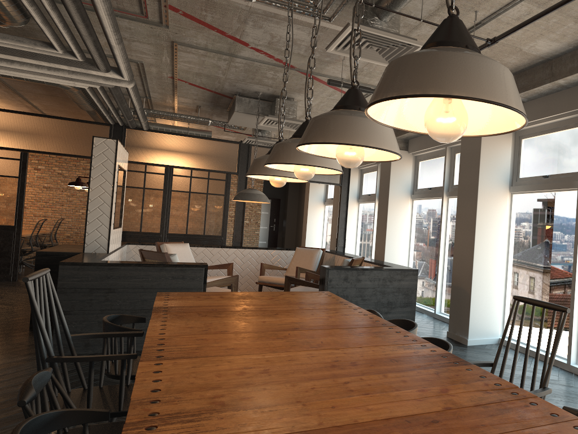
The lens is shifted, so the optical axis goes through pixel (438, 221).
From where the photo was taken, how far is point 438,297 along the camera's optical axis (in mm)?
7142

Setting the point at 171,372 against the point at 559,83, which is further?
the point at 559,83

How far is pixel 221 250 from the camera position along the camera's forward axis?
7.90 metres

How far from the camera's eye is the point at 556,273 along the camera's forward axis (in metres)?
5.08

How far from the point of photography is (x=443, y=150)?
7.43 meters

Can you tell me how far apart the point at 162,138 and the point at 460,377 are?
8.29 metres

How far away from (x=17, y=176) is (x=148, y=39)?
17.3ft

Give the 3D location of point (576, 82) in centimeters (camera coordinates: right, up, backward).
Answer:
(137, 138, -466)

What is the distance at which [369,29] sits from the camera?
3.38m

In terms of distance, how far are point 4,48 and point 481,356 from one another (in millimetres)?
5479

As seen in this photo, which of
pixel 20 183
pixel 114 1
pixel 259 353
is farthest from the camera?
pixel 20 183

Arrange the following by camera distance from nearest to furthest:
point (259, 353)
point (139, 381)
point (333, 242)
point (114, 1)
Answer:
1. point (139, 381)
2. point (259, 353)
3. point (114, 1)
4. point (333, 242)

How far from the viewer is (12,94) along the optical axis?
772 cm

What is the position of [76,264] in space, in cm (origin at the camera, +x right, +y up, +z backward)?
(-322, -38, -419)

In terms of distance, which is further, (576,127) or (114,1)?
(576,127)

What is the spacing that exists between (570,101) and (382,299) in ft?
10.0

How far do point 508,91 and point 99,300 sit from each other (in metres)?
4.73

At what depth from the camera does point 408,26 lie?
4152 millimetres

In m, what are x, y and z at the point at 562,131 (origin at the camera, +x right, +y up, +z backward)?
(1.37, 1.00, -5.18)

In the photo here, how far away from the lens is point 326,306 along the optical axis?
2988mm

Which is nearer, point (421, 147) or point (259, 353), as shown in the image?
point (259, 353)

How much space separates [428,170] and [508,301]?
299cm

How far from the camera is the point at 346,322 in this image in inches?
98.5
